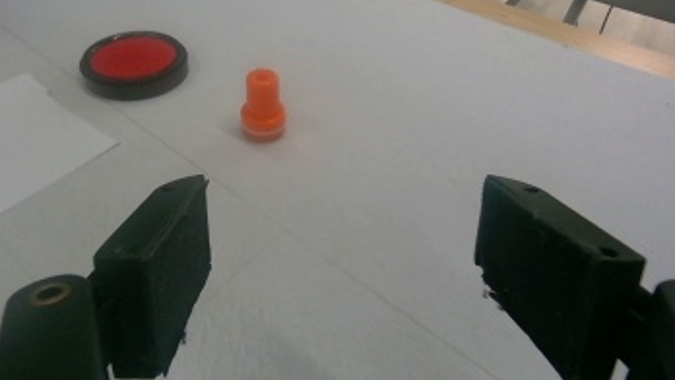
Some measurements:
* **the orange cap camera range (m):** 0.233
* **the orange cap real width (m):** 0.020
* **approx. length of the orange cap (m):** 0.040
